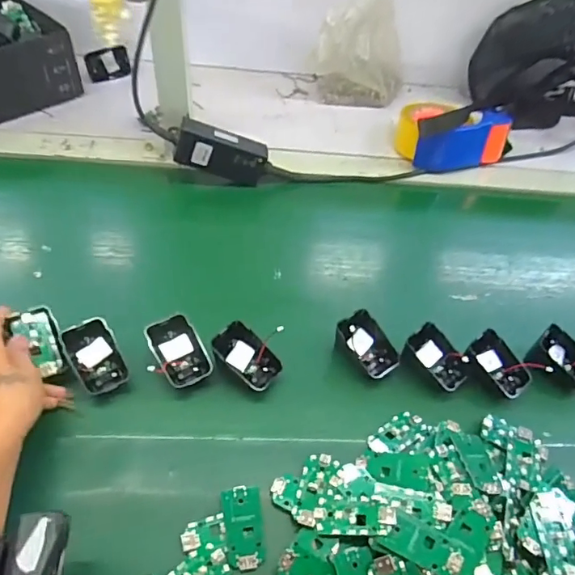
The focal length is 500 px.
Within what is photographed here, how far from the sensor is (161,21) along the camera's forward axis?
0.595 metres

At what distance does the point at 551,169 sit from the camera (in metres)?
0.773

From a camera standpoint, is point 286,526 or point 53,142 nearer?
point 286,526

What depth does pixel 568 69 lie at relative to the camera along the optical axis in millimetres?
906

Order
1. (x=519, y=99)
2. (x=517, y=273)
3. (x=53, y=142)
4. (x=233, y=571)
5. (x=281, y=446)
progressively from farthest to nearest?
(x=519, y=99) → (x=53, y=142) → (x=517, y=273) → (x=281, y=446) → (x=233, y=571)

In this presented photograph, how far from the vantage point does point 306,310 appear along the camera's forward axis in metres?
0.989

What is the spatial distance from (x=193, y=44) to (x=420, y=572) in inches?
34.04

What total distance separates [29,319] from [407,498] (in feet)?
1.274

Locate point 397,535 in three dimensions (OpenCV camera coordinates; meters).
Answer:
(0.087, 0.195, 0.372)

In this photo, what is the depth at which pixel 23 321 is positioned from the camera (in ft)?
1.589

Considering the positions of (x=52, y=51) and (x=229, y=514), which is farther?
(x=52, y=51)

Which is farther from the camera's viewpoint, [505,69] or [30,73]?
[505,69]

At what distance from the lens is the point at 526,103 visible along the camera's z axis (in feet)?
2.964

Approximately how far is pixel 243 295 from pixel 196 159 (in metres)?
0.348

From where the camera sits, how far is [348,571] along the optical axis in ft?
1.189

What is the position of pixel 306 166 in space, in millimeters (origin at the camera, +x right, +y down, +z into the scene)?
(28, -172, 745)

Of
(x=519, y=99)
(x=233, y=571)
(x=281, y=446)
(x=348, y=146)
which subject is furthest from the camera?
(x=519, y=99)

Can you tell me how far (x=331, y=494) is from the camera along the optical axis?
40.3cm

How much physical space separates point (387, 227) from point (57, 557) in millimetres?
724

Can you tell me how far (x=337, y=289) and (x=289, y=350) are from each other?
0.521 ft

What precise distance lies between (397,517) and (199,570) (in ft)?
0.532

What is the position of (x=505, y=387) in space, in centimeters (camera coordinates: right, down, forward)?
(22.4, 10.3, 49.9)

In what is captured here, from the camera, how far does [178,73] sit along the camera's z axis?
0.633m
